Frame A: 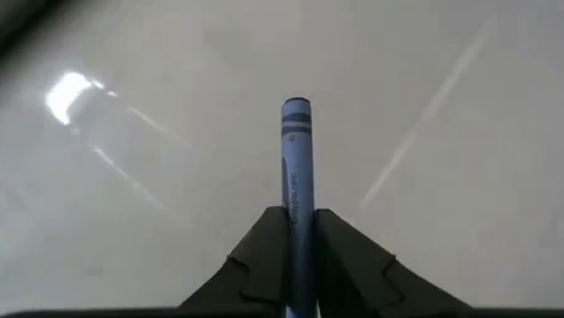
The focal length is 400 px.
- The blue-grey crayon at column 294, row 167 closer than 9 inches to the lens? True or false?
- true
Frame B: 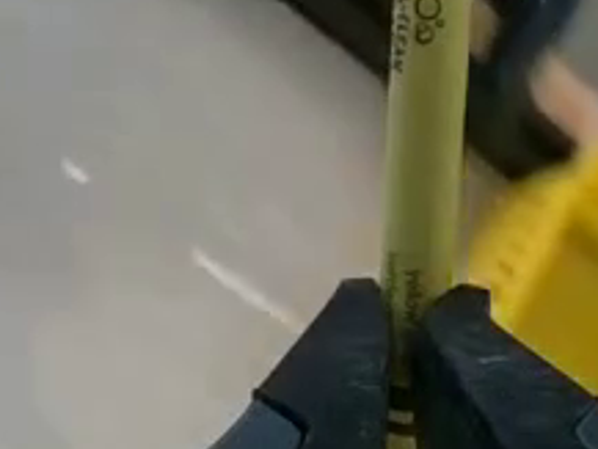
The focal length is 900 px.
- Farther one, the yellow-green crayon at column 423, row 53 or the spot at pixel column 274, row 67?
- the spot at pixel column 274, row 67
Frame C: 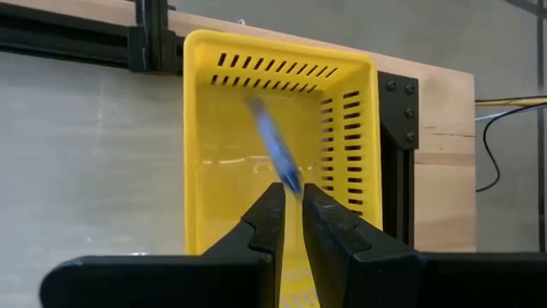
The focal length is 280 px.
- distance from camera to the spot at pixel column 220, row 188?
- 7.4 inches
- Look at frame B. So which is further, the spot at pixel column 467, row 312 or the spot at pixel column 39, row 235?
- the spot at pixel column 39, row 235
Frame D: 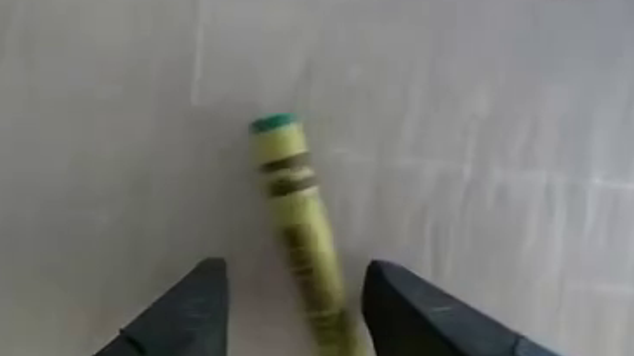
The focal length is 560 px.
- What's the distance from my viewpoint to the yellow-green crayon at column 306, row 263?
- 3.6 inches
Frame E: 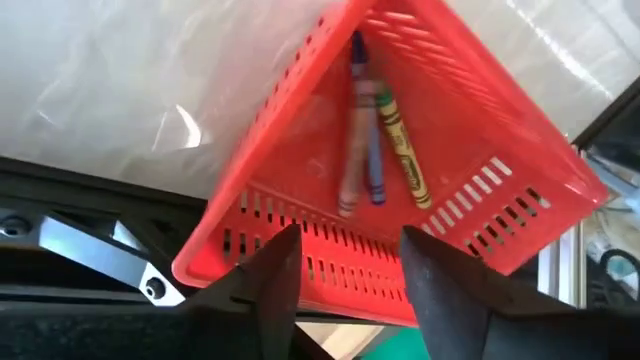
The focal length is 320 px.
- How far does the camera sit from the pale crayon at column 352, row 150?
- 6.5 inches
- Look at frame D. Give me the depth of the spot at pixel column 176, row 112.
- 3.5 inches
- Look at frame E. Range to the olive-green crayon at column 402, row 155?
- 6.9 inches
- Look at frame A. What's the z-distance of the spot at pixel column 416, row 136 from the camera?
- 7.4 inches
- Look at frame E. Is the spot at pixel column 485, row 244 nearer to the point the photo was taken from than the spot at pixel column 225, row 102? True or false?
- false
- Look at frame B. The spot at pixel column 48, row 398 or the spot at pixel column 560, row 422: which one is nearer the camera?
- the spot at pixel column 560, row 422
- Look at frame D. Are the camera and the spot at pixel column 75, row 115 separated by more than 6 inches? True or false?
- false
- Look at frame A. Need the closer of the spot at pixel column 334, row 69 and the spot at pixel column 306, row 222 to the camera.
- the spot at pixel column 306, row 222
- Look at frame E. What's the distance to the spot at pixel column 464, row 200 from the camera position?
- 8.1 inches
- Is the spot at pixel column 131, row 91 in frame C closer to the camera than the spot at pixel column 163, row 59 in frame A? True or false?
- true
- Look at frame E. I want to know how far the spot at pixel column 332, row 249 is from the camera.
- 7.5 inches
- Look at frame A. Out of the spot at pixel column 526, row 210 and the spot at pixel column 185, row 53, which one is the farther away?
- the spot at pixel column 185, row 53
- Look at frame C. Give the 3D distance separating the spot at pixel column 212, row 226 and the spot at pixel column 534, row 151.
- 87.2 inches
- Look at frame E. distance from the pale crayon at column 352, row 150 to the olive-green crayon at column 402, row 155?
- 1.2 inches
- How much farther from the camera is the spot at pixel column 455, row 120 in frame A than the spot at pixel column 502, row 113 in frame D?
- 3.7 inches
